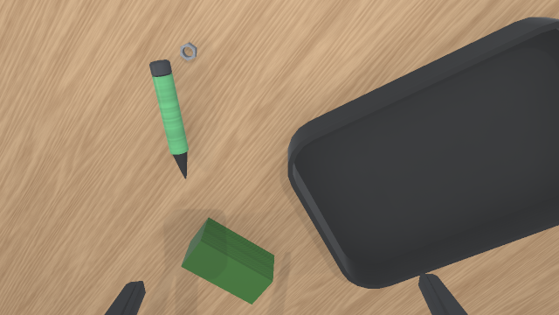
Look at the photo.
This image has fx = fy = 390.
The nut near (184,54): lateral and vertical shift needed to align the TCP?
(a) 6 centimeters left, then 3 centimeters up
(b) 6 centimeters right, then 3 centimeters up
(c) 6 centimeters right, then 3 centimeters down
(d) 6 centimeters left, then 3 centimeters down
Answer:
(a)
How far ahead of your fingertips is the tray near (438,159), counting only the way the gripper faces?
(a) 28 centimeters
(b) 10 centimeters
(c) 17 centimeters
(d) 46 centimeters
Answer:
(c)
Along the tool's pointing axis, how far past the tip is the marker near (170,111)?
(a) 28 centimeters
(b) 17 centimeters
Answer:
(b)
